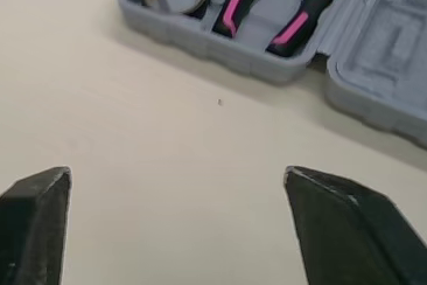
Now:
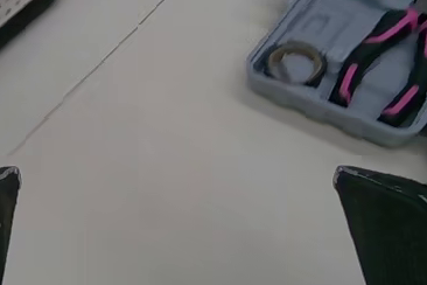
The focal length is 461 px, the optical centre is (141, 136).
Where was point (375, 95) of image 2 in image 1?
[263, 26]
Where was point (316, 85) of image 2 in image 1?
[200, 17]
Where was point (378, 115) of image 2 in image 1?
[266, 45]
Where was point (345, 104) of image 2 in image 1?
[230, 35]
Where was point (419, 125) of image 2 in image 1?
[308, 54]
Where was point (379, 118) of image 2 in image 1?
[267, 49]
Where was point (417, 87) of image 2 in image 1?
[306, 14]
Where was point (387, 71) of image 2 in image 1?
[277, 2]
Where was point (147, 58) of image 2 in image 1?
out of view
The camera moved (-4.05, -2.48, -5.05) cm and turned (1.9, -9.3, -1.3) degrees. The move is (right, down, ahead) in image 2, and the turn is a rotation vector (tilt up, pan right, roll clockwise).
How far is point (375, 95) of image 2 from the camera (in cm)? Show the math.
In image 1: (263, 26)
Lens distortion: small
With the camera's turn undone = (263, 26) rotated by (-1.9, 9.3, 1.3) degrees = (349, 40)
Shift in y = 40 - 95 = -55 px
Pixels from centre = 40 - 136 = -96 px
Depth = (focal length × move down - pixels from centre × move ahead) / shift = (461 × (-2.48) - (-96) × (-5.05)) / (-55) = (-1143.28 - 484.8) / (-55) = -1628.08 / (-55) = 29.6 cm
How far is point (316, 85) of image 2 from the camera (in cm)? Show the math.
In image 1: (200, 17)
Lens distortion: small
With the camera's turn undone = (200, 17) rotated by (-1.9, 9.3, 1.3) degrees = (280, 32)
Shift in y = 32 - 85 = -53 px
Pixels from centre = 32 - 136 = -104 px
Depth = (focal length × move down - pixels from centre × move ahead) / shift = (461 × (-2.48) - (-104) × (-5.05)) / (-53) = (-1143.28 - 525.2) / (-53) = -1668.48 / (-53) = 31.5 cm
